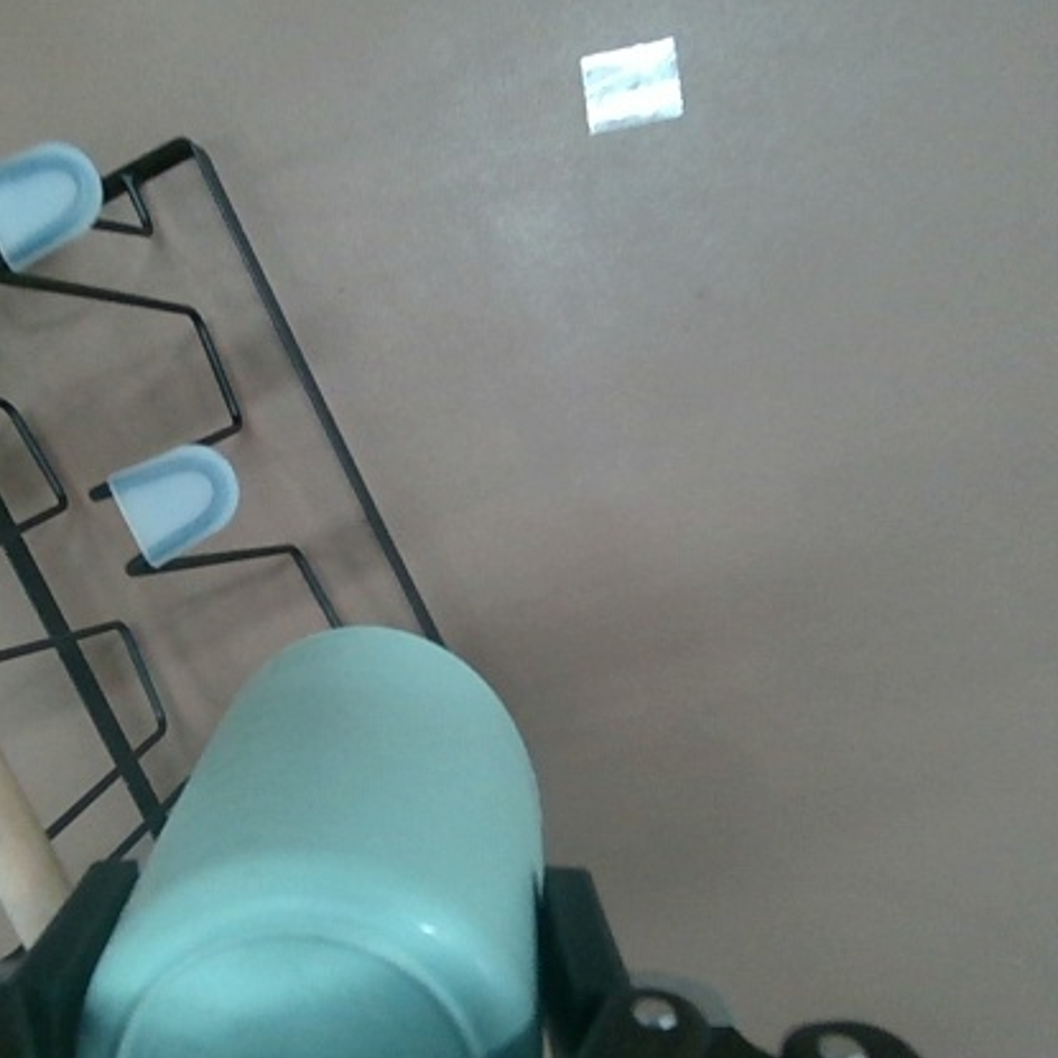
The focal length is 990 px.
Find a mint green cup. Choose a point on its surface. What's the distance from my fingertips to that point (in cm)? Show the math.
Where the fingertips would meet: at (346, 911), depth ≈ 16.4 cm
Mint green cup: at (312, 992), depth ≈ 11.8 cm
Forward = object depth - fingertip depth = 11.8 - 16.4 = -4.6 cm
Right of the fingertips ≈ -0.1 cm
Down from the fingertips ≈ -0.7 cm
Distance = √(forward² + right² + down²) = √((-4.6)² + (-0.1)² + (-0.7)²) = 4.7 cm
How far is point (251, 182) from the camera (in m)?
0.343
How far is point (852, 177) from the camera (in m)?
0.317
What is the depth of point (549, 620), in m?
0.354
